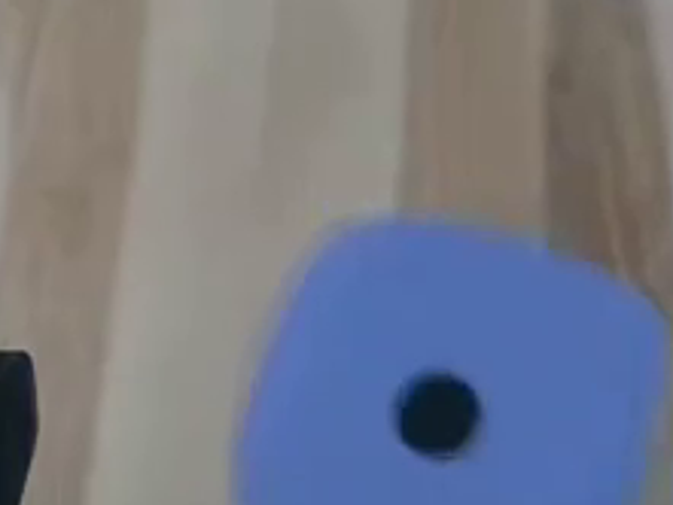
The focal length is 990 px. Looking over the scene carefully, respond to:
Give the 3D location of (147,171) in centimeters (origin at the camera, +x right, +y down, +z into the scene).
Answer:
(-6.1, -2.6, 31.9)

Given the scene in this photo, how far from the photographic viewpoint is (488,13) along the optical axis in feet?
1.02

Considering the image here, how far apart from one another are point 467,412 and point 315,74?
6.12 inches

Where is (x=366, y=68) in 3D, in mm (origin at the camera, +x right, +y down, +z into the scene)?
(9, -59, 314)

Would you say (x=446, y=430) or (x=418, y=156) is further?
(x=418, y=156)

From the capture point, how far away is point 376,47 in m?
0.32

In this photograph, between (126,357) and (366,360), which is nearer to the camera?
(366,360)

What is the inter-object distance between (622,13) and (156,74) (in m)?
0.15

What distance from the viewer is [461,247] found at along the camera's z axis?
0.20m

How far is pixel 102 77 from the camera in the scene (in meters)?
0.34

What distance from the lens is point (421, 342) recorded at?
19.8cm

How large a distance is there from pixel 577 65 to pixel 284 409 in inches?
6.12

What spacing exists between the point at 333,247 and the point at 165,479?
0.11 metres

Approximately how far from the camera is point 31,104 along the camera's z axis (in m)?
0.34

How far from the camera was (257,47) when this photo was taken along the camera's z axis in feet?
1.07

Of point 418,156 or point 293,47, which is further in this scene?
point 293,47

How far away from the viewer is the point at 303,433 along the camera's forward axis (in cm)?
19.8

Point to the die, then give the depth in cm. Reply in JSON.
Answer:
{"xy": [455, 433], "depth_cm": 19.2}
